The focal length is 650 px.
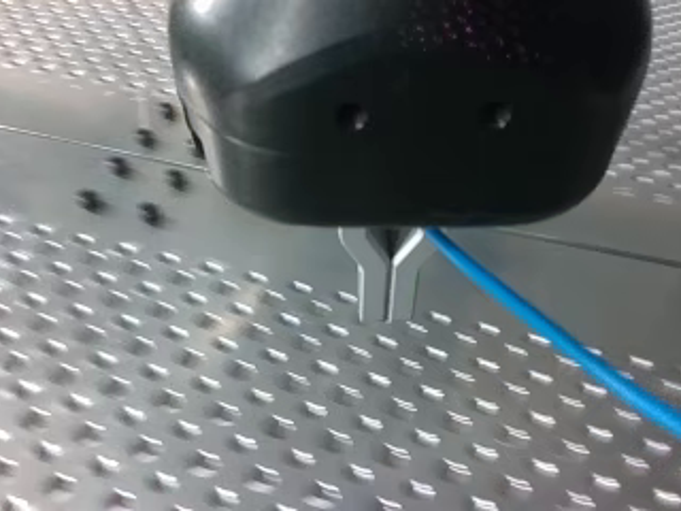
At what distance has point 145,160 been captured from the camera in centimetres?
34.0

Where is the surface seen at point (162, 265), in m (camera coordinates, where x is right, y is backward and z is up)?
(-0.077, -0.282, -0.004)

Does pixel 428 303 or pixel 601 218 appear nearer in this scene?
pixel 428 303

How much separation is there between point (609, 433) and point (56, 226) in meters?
0.25

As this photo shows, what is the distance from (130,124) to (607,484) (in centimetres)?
29.7

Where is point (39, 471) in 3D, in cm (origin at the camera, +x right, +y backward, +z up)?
(-9.6, -20.5, -6.9)

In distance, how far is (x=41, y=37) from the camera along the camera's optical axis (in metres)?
0.44

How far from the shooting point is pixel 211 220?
30.7cm

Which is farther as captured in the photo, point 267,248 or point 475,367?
point 267,248

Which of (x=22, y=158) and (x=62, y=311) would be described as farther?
(x=22, y=158)

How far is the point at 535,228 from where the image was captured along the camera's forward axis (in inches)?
12.61

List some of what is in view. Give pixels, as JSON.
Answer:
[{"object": "blue cable", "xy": [603, 375]}]

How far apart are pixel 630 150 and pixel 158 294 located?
0.28 metres

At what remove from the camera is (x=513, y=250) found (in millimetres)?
307

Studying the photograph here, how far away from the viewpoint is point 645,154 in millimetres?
384

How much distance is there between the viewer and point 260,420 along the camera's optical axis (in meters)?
0.23

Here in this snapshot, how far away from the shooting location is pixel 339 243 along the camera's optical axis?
0.30 m

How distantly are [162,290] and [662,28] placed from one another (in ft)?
1.55
